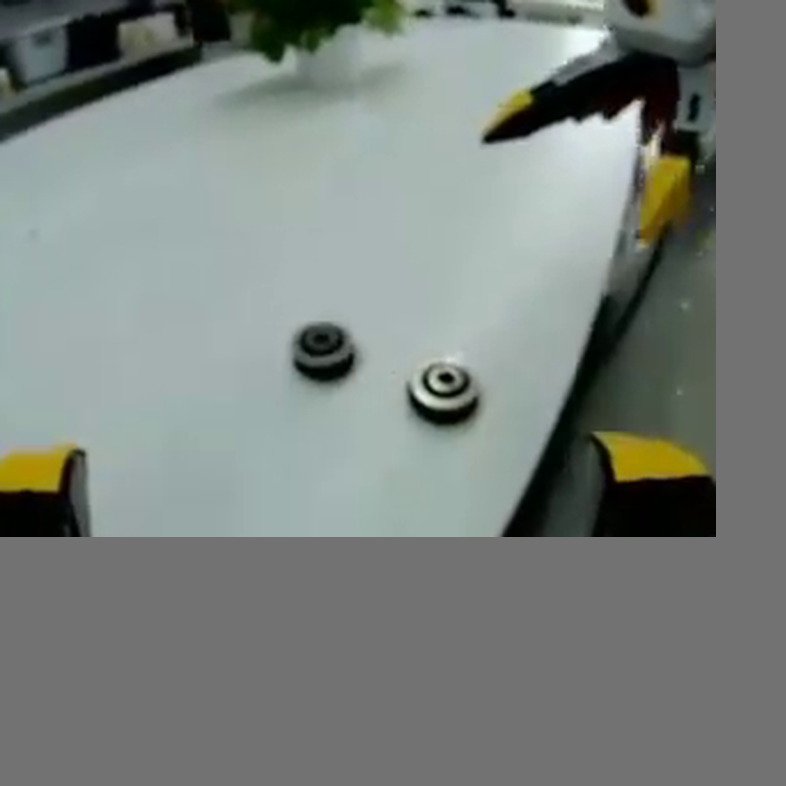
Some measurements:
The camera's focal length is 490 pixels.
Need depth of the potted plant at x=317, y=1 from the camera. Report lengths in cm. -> roughly 78.7 cm
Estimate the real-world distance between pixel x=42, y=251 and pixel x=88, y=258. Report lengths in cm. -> roughly 7.9 cm
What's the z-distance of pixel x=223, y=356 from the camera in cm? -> roughly 34.5 cm
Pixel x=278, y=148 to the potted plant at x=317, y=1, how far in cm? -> roughly 33.0 cm
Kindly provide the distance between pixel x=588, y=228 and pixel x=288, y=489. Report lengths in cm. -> roughly 37.4 cm
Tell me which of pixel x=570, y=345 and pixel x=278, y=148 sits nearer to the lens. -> pixel x=570, y=345
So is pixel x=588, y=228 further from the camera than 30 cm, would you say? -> yep
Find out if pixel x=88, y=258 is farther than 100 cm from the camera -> nope
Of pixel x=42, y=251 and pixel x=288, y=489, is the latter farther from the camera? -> nope
